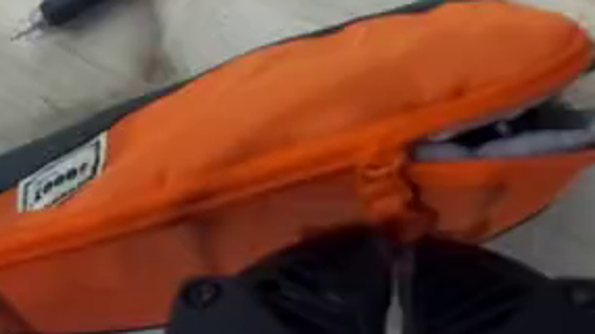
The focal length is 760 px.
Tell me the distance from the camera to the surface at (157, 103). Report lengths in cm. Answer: 24.2cm.
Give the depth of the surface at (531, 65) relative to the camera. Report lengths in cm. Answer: 19.5cm.
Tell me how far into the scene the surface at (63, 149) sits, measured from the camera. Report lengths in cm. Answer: 27.2cm.
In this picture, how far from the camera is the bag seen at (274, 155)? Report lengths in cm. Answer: 20.2cm.
